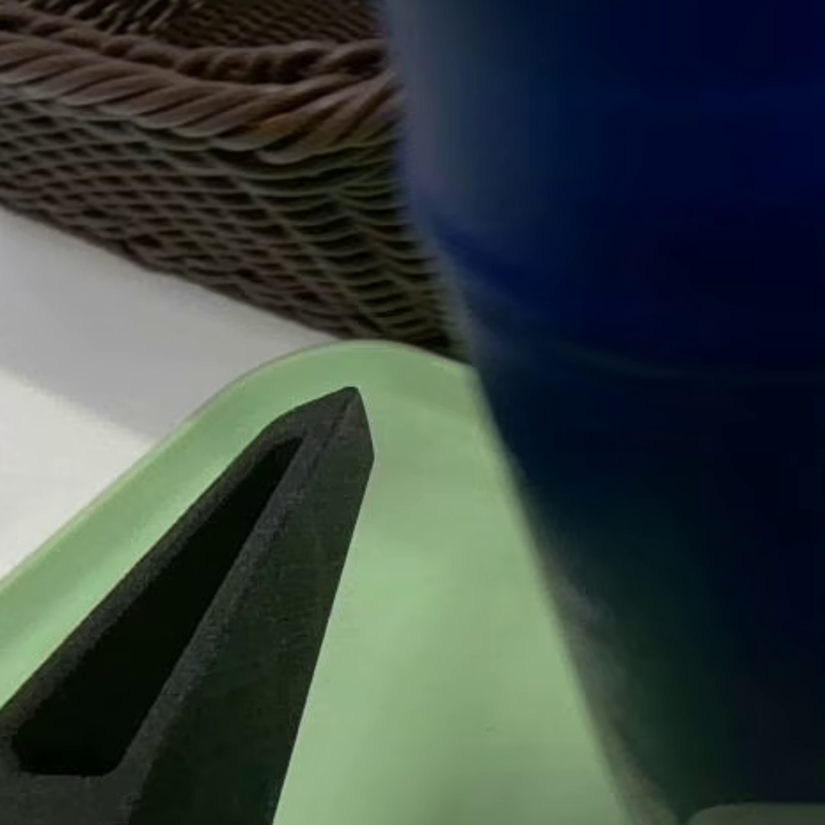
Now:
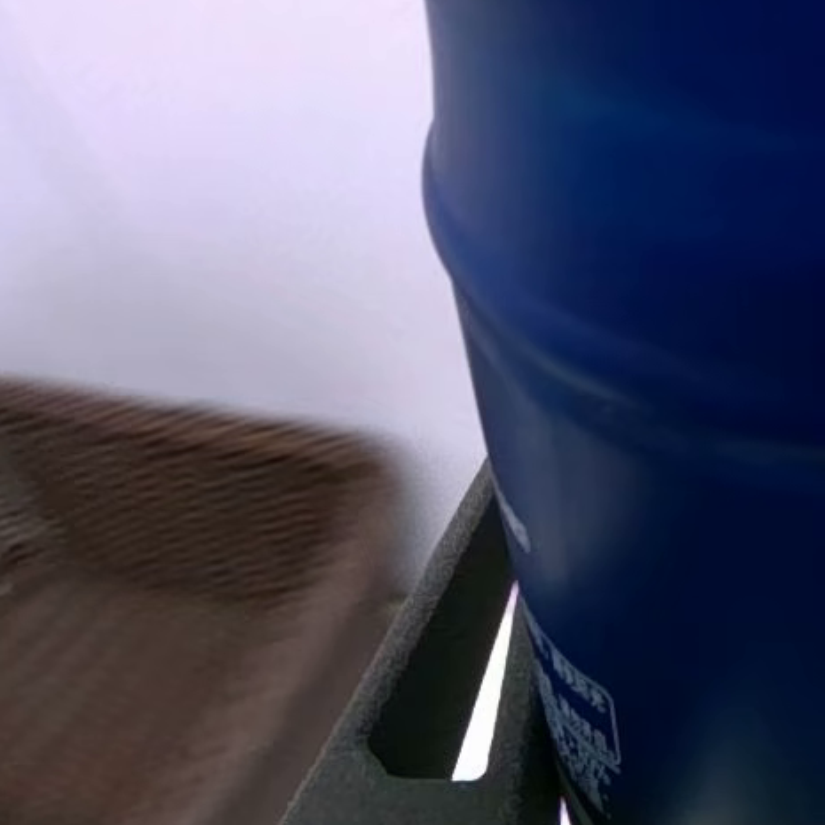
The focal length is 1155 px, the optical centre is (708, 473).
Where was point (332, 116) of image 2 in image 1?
out of view
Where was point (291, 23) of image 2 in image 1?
out of view
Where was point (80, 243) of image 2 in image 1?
out of view
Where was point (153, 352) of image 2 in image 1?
out of view
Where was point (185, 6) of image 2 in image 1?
out of view
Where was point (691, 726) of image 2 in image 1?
on the gripper
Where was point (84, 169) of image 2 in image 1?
out of view
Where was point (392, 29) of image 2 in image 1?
out of view
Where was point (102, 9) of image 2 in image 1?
out of view
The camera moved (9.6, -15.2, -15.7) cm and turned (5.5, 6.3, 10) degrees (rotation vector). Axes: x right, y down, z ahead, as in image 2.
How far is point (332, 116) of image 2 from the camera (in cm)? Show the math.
Match in image 1: out of view, so can't triangulate
Estimated depth ≈ 34.8 cm
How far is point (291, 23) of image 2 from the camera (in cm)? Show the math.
Match in image 1: out of view, so can't triangulate
Estimated depth ≈ 33.0 cm
